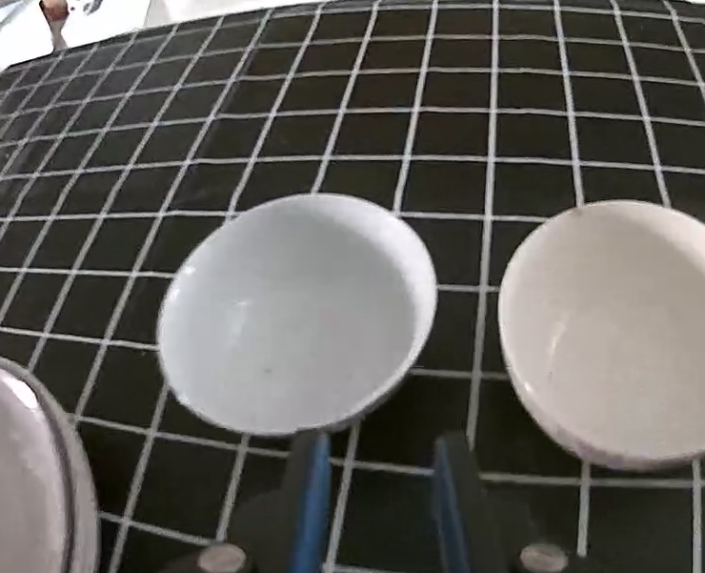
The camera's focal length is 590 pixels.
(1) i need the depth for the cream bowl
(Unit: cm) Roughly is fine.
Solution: 23 cm
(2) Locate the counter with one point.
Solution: <570, 109>
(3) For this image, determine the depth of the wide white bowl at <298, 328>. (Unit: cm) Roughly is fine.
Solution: 27 cm
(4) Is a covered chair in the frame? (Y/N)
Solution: N
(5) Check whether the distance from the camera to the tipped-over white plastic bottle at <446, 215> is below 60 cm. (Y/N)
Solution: The camera can't see the tipped-over white plastic bottle from here.
